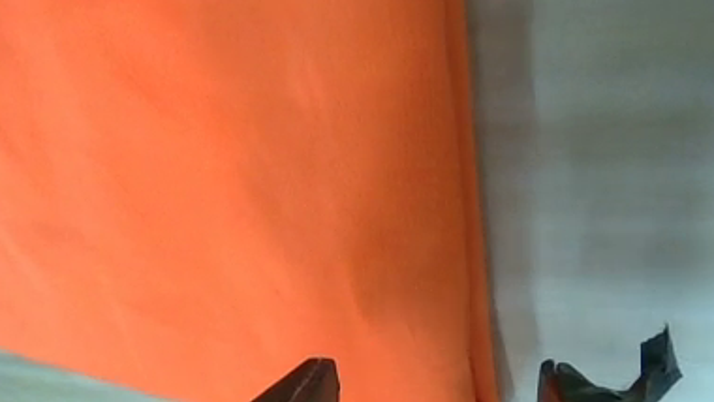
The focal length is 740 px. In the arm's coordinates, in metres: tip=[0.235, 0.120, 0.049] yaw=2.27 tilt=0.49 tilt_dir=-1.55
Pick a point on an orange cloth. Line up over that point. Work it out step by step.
Orange cloth: pixel (158, 139)
Where the gripper would land: (496, 285)
Error right in the picture ≈ -0.085 m
Error up in the picture ≈ 0.027 m
Picture right, in the arm's axes = (cos(yaw), sin(yaw)) = (cos(2.27), sin(2.27)) = (-0.644, 0.765)
Picture up, in the arm's axes = (-sin(yaw), cos(yaw)) = (-0.765, -0.644)
Move = error right × picture right + error up × picture up = -0.085 × (-0.644, 0.765) + 0.027 × (-0.765, -0.644) = (0.034, -0.082) m
New position = tip + move = (0.235, 0.120) + (0.034, -0.082) = (0.269, 0.038) m
Distance to move = √(0.034² + (-0.082)²) = 0.089 m
Lined up before moving (within 0.02 m)? 0.089 ≥ 0.02, so no
